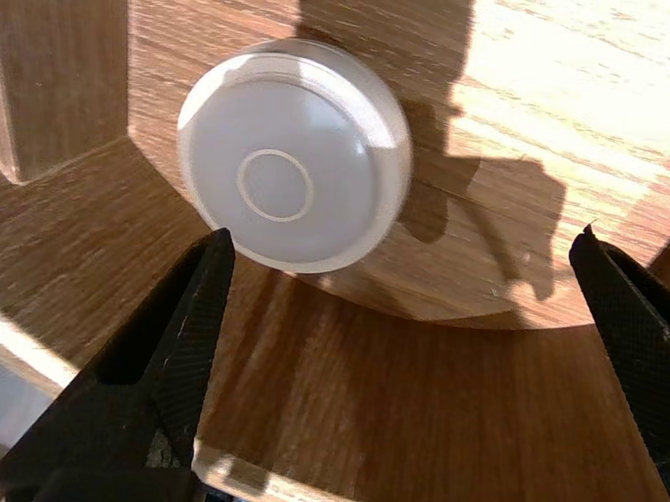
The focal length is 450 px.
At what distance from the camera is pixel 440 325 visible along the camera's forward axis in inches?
9.05

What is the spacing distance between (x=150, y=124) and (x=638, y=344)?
207 millimetres

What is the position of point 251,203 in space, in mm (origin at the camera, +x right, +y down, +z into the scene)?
(-27, -15, 150)

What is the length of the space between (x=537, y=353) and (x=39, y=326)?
0.202 m

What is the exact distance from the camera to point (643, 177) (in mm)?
172

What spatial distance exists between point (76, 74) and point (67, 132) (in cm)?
2.3

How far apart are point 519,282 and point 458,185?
5.6 cm

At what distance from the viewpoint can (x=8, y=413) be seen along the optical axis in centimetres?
31.1

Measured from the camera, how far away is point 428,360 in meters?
0.212

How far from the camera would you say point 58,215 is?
0.178 meters

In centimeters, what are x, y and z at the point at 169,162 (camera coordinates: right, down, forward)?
(-7.9, -4.2, 22.1)

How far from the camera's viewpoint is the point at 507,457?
16.9 cm

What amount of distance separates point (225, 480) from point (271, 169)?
111 mm

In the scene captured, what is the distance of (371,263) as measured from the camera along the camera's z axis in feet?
0.729

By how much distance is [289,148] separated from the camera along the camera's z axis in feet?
0.454

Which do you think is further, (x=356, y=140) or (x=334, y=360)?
(x=334, y=360)

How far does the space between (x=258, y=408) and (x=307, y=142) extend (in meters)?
0.104

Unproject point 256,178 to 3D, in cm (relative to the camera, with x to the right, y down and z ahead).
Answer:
(-2.5, -2.3, 14.5)

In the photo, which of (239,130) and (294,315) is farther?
(294,315)

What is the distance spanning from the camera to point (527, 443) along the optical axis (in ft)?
0.565

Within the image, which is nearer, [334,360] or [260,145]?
[260,145]
